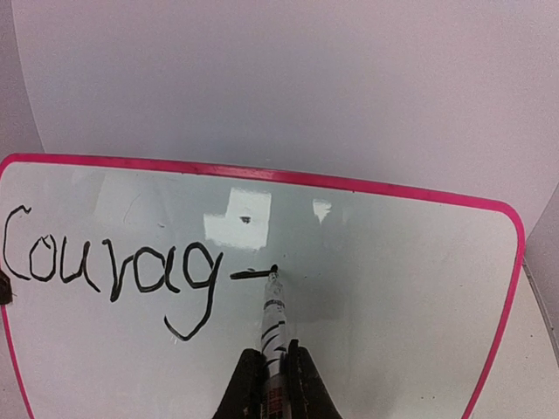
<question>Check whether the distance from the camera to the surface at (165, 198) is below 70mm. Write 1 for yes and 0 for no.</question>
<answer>0</answer>
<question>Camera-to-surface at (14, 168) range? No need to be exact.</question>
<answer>Roughly 146mm.</answer>
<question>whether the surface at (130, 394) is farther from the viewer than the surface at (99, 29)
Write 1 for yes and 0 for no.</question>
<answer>0</answer>
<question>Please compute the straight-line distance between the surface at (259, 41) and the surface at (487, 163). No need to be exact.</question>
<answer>Straight line: 410mm.</answer>
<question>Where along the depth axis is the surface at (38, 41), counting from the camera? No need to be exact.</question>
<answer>Roughly 453mm from the viewpoint.</answer>
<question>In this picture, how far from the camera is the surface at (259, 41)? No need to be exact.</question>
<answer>Approximately 393mm.</answer>
